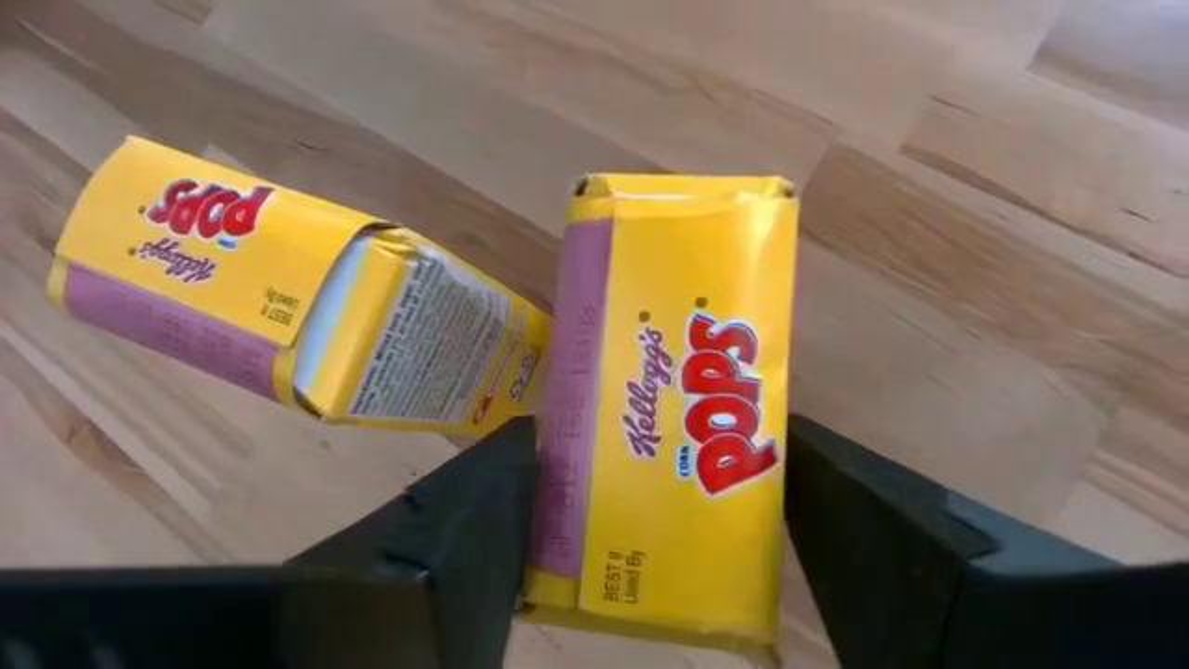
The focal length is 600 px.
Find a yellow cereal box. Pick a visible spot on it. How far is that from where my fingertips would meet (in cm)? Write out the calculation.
Where the fingertips would meet: pixel (665, 437), depth ≈ 10.9 cm
Yellow cereal box: pixel (262, 281), depth ≈ 10.6 cm
Ahead = object depth − fingertip depth = 10.6 − 10.9 = -0.3 cm
Right of the fingertips ≈ -7.2 cm
Down from the fingertips ≈ -2.8 cm
Straight-line distance = √(ahead² + right² + down²) = √((-0.3)² + (-7.2)² + (-2.8)²) = 7.7 cm
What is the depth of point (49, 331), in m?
0.28
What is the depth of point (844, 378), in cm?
20.3
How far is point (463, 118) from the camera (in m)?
0.26
